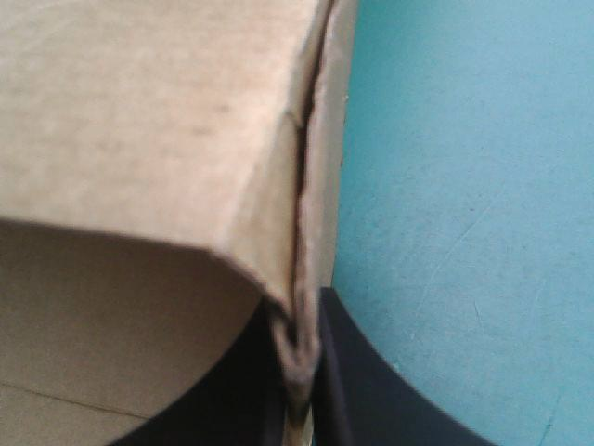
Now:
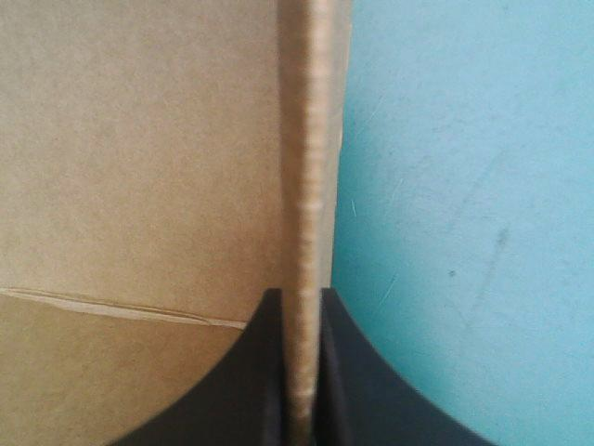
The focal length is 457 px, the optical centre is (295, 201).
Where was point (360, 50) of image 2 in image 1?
[460, 106]
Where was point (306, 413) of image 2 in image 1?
moved
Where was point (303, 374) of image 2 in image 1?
moved
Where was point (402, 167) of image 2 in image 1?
[527, 243]
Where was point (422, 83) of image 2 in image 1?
[543, 143]
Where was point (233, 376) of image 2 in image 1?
on the gripper
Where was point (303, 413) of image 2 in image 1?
moved
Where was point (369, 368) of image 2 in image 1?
on the gripper
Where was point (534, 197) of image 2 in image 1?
out of view
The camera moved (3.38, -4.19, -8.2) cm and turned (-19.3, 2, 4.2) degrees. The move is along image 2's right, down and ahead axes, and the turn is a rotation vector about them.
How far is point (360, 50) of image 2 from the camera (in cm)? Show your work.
Match in image 1: (460, 106)
Lens distortion: small
Corrected for the turn = (460, 106) rotated by (19.3, -2, -4.2) degrees = (450, -85)
Shift in y = -85 - 50 = -135 px
Pixels from centre = -85 - 201 = -286 px
Depth = (focal length * move down - pixels from centre * move ahead) / shift = (457 * (-4.19) - (-286) * (-8.2)) / (-135) = (-1914.83 - 2345.2) / (-135) = -4260.03 / (-135) = 31.6 cm
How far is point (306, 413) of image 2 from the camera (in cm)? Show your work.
Match in image 1: it moved, so can't triangulate
Estimated depth ~ 9.8 cm
